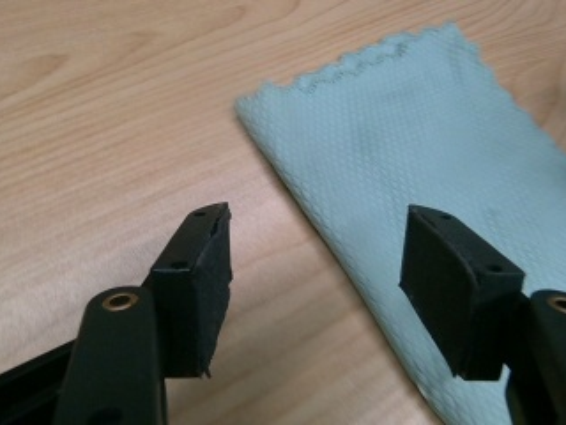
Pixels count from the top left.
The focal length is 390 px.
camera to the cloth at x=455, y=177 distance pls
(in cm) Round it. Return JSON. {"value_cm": 16}
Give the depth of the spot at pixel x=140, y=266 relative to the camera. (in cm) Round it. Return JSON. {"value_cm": 12}
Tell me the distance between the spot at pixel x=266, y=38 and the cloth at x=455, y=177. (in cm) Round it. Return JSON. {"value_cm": 10}
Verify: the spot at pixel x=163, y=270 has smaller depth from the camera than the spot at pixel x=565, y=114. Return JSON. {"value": true}
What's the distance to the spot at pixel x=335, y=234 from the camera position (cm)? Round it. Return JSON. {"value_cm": 13}
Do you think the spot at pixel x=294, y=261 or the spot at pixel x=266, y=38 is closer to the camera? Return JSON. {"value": "spot at pixel x=294, y=261"}
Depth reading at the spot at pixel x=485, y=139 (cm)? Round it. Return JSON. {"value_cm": 17}
